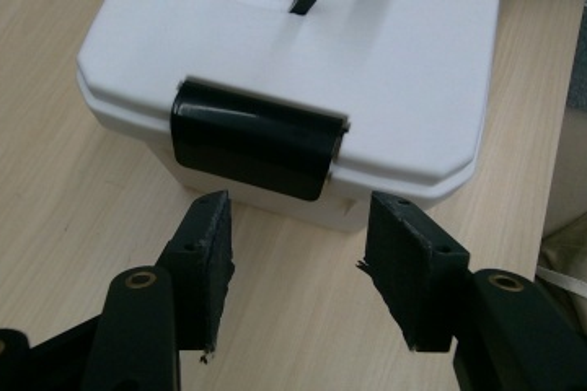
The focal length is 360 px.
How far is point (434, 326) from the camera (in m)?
0.08
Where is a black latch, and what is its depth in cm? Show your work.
Pixel: (263, 142)
Endpoints: (172, 121), (330, 160)
Span in the image = √((330 - 172)² + (160 - 121)²) = 163 px
True span ≈ 6.6 cm
Depth = focal length × true span / span in the image = 360 × 6.6 / 163 = 14.6 cm
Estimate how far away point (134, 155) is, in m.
0.30
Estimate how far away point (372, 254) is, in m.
0.10
